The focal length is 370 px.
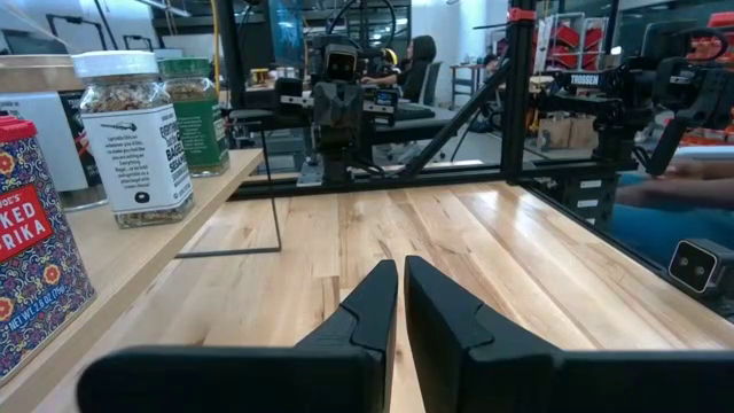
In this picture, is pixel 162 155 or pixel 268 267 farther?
pixel 268 267

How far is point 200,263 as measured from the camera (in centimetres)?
54.3

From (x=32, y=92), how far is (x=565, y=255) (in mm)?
592

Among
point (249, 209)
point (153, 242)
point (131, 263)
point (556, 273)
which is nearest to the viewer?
point (131, 263)

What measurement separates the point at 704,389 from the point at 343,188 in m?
0.811

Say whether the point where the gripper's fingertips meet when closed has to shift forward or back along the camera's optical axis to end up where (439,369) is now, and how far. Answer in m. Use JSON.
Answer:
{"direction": "back", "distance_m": 0.034}

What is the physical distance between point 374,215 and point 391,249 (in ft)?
0.488

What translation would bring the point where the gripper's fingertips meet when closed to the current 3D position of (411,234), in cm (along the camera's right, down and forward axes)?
(5.6, 2.1, 49.4)

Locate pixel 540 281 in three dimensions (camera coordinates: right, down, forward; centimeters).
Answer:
(21.1, 8.8, 45.7)

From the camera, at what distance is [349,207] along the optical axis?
2.440 ft

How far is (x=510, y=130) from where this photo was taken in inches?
30.80

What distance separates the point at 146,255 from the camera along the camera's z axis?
215 millimetres

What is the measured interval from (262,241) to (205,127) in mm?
282

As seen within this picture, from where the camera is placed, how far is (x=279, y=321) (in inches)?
15.88

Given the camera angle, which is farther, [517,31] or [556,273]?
[517,31]

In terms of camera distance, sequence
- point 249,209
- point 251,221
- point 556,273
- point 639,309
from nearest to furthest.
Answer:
point 639,309 < point 556,273 < point 251,221 < point 249,209

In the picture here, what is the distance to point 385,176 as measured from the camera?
2.843 feet

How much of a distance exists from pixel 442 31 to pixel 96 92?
5191 mm

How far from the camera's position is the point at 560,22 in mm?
3909

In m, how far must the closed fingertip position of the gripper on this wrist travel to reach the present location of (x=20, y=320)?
0.144

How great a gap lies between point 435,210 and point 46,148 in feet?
1.853

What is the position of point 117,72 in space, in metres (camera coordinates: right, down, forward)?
(-0.146, -0.079, 0.213)

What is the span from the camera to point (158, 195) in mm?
244

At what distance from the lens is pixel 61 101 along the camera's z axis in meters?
0.264

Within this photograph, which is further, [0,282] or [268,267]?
[268,267]

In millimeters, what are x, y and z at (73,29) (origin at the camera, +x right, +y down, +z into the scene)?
(-3261, -1991, 4045)

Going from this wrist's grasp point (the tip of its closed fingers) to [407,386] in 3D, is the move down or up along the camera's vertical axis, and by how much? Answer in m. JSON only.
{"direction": "down", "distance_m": 0.122}
